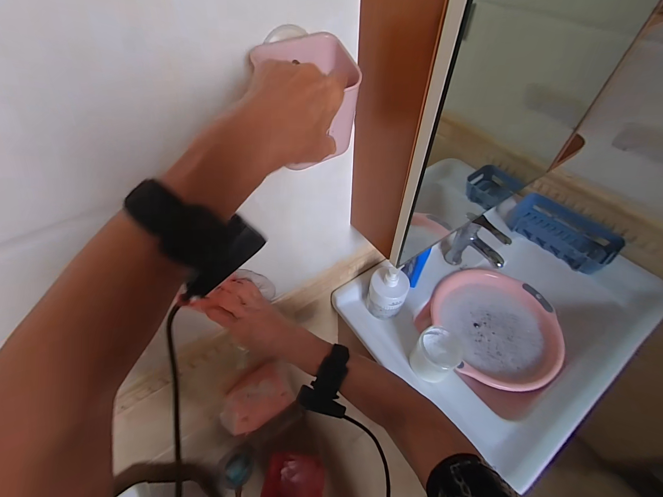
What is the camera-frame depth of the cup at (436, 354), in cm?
61.3
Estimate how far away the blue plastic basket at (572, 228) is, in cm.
90.0
